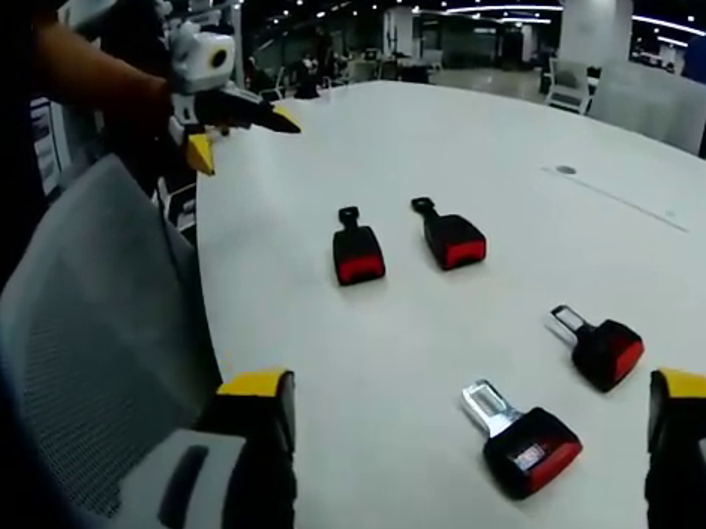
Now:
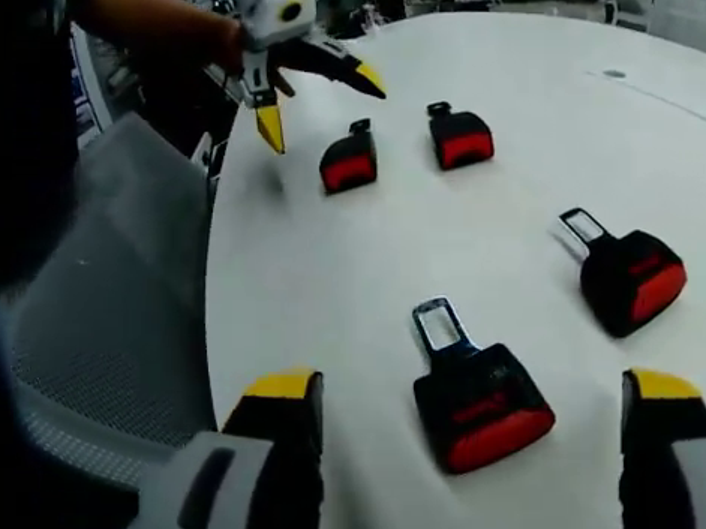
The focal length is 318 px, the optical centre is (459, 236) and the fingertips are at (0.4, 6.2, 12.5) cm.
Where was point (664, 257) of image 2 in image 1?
[630, 336]
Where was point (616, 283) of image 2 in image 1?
[600, 358]
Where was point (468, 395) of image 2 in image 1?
[520, 443]
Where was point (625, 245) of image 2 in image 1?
[602, 330]
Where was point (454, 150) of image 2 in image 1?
[456, 254]
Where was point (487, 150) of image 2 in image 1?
[481, 254]
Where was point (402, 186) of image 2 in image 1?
[410, 283]
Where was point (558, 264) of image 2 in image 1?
[555, 348]
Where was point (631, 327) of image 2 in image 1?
[612, 385]
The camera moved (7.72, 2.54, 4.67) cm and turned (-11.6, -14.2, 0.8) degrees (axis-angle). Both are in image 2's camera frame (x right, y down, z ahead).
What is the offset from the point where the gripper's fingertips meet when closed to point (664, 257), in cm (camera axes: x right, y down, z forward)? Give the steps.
Match in image 1: (630, 336)
Lens distortion: too large to triangulate
Estimated depth ≈ 13.7 cm
Right of the camera ≈ 10.4 cm
Down from the camera ≈ 1.0 cm
Offset = (right, down, depth) - fingertips = (10.4, 1.0, 13.7) - (0.4, 6.2, 12.5) = (10.0, -5.2, 1.2) cm
Is that point where the fingertips would close? no
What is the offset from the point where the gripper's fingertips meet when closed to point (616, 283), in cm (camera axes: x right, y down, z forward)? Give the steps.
Match in image 1: (600, 358)
Lens distortion: too large to triangulate
Estimated depth ≈ 13.7 cm
Right of the camera ≈ 7.5 cm
Down from the camera ≈ 2.3 cm
Offset = (right, down, depth) - fingertips = (7.5, 2.3, 13.7) - (0.4, 6.2, 12.5) = (7.1, -3.9, 1.2) cm
Is that point where the fingertips would close? no
